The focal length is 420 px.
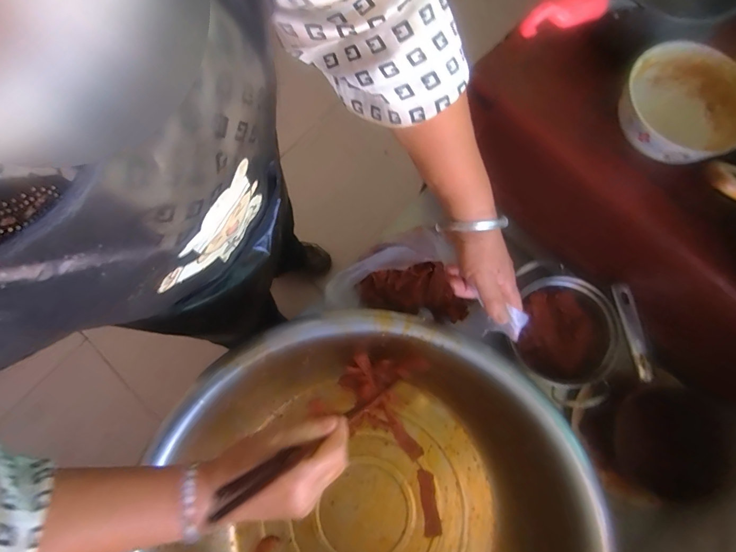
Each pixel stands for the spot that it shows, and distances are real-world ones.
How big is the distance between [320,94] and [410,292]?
2.629 feet

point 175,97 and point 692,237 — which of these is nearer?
point 175,97

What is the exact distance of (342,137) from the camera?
1.267m

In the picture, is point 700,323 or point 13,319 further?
point 700,323

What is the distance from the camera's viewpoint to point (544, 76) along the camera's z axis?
1.761 feet

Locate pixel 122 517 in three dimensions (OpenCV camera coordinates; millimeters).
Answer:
(-185, 182, 310)

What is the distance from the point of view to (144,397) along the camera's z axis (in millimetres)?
1222

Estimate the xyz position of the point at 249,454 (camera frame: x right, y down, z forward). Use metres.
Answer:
(-0.100, 0.150, 0.347)

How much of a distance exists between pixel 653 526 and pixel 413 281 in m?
0.503

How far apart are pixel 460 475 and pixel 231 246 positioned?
50.7 centimetres

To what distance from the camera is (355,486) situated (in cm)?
64.3

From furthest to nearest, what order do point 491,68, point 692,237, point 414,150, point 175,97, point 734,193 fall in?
point 491,68, point 692,237, point 414,150, point 734,193, point 175,97

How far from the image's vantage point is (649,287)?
0.595 meters

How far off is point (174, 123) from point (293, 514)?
311 millimetres

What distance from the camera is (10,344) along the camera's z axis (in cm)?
22.2

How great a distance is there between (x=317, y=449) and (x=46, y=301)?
22.5 centimetres

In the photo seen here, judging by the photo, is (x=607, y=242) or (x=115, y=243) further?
(x=607, y=242)

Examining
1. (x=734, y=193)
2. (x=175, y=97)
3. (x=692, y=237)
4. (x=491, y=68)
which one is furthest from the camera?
(x=491, y=68)

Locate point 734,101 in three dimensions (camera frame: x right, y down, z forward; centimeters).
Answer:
(40.3, -19.2, 46.7)

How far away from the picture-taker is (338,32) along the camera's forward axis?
303 millimetres

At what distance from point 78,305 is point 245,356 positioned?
296 millimetres

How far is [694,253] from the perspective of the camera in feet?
1.531

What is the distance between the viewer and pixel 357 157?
128.5 centimetres
